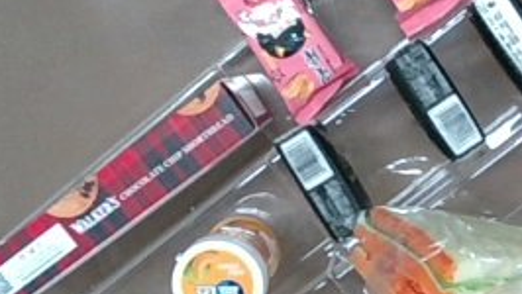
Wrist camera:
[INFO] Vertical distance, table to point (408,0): 6.5 cm.
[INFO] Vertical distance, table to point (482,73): 2.7 cm.
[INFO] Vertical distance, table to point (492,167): 0.0 cm.
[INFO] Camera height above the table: 60.1 cm.
